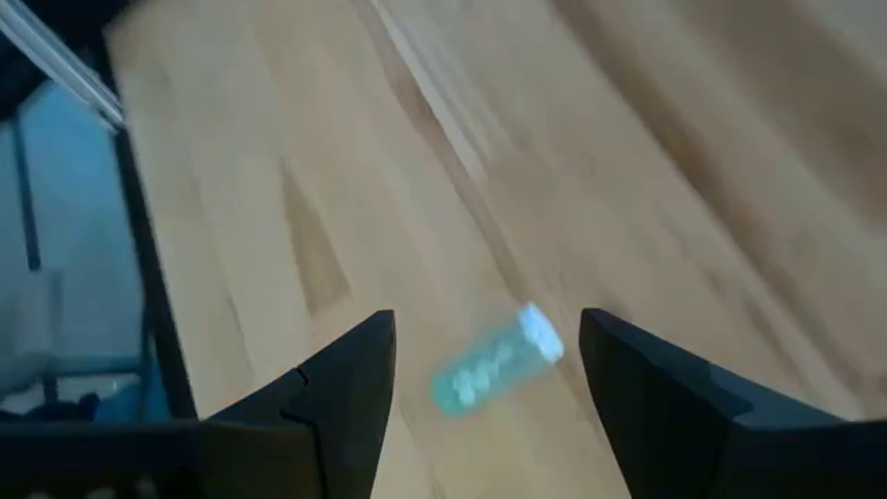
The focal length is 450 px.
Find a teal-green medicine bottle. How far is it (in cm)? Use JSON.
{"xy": [513, 354], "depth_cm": 20.3}
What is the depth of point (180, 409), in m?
0.290
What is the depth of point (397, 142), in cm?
27.5
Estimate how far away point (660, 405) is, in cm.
7.3
